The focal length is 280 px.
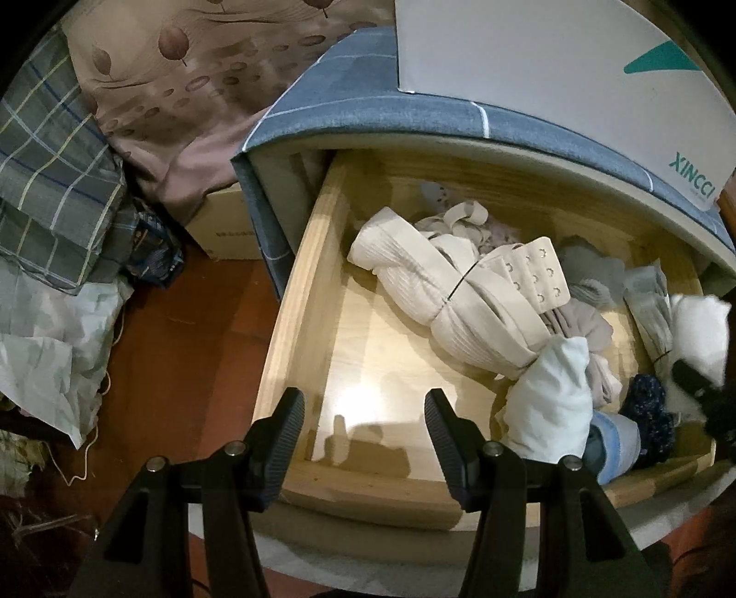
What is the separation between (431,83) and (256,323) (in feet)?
1.785

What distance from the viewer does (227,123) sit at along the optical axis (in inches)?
16.65

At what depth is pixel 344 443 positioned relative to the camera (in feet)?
0.620

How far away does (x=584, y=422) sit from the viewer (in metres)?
0.106

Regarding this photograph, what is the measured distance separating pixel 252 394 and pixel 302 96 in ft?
1.656

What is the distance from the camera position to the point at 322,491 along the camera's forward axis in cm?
11.7

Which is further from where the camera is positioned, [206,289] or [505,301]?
[206,289]

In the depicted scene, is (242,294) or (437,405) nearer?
(437,405)

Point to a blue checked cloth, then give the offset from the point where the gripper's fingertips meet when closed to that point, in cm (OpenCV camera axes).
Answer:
(368, 106), offset (0.2, -14.0, -1.7)

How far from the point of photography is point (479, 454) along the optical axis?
7.1 centimetres

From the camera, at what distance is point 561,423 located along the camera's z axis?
10.8 centimetres

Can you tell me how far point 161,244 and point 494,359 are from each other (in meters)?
0.726

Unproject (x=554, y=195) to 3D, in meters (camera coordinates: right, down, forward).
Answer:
(0.203, -0.129, 0.232)

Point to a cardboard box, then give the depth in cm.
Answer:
(226,226), 50.5 cm

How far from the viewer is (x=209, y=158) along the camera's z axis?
413mm

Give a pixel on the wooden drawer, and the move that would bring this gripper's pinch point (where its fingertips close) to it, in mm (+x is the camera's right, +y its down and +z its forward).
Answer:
(295, 322), offset (-37, -32, 19)

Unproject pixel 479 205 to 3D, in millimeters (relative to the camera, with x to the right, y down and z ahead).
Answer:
(81, -79, 178)

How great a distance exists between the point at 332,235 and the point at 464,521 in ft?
0.625

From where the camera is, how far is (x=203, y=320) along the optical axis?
582mm

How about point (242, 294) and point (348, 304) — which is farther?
point (242, 294)

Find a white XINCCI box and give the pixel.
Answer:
[552,69]

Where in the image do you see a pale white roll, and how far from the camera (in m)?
[552,400], 0.112 m
